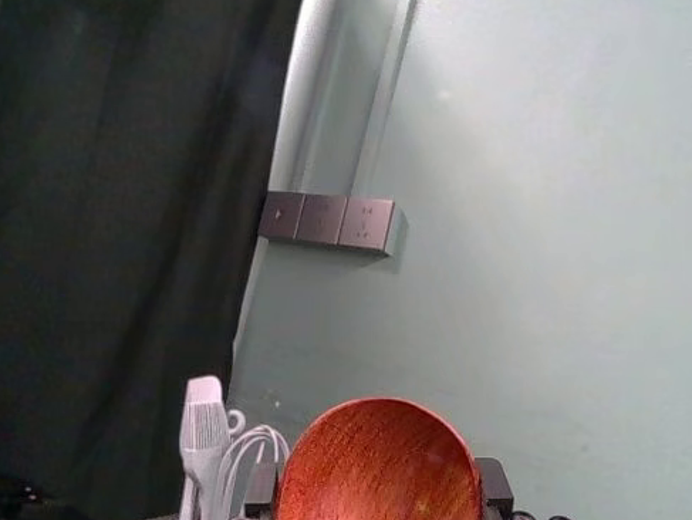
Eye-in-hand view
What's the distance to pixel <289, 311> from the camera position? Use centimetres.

I'd say 101.4 centimetres.

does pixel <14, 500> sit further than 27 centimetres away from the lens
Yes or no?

yes

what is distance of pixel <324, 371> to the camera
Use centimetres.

It's about 95.4 centimetres away.

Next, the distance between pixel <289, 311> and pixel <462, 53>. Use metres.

roughly 0.541 metres

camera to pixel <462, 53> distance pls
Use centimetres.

96.3 centimetres from the camera.

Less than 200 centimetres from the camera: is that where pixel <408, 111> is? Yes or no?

yes

